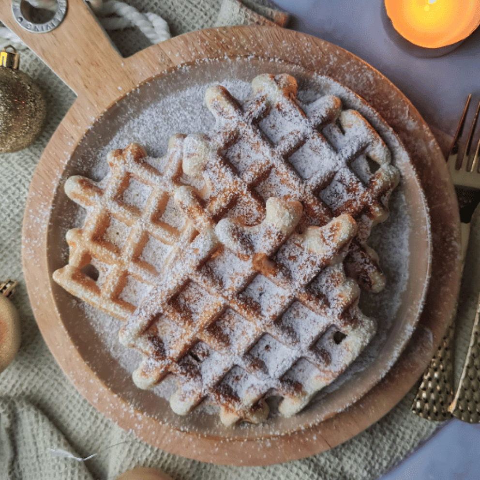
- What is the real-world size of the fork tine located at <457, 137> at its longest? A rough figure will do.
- about 5 centimetres
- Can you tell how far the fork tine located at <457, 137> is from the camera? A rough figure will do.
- about 40 centimetres
